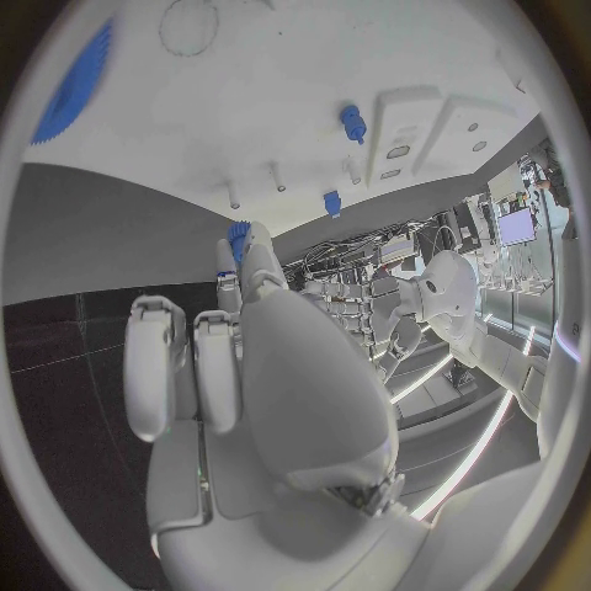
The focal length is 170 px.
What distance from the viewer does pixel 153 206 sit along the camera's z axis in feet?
0.36

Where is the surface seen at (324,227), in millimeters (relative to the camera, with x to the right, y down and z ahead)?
(74, -117, 336)

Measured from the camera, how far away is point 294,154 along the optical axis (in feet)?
0.38

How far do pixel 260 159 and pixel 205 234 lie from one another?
0.13 m

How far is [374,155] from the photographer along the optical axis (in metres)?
0.12

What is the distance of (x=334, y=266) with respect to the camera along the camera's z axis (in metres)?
0.62

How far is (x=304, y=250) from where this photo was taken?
502 millimetres

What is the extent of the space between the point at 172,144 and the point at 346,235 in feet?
1.50

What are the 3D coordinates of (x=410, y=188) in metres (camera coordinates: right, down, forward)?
(0.211, -0.149, 0.221)

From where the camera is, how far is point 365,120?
90 millimetres

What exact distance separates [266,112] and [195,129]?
1.69 inches

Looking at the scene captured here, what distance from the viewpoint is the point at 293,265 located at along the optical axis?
67.0 centimetres

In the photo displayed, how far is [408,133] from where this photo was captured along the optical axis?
91 mm

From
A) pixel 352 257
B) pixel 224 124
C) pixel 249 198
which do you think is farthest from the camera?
pixel 352 257

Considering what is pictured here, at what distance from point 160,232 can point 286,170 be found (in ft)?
0.49

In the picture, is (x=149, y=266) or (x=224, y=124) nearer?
(x=224, y=124)

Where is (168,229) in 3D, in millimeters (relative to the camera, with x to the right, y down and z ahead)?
(-140, -61, 156)

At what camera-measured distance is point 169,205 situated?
121 millimetres

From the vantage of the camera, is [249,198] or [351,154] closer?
[351,154]

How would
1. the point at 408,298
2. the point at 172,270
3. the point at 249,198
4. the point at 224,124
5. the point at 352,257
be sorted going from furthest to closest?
the point at 352,257
the point at 172,270
the point at 408,298
the point at 249,198
the point at 224,124

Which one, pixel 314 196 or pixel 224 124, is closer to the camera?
pixel 224 124

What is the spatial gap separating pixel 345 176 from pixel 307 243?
26.3cm

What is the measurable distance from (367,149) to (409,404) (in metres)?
4.37
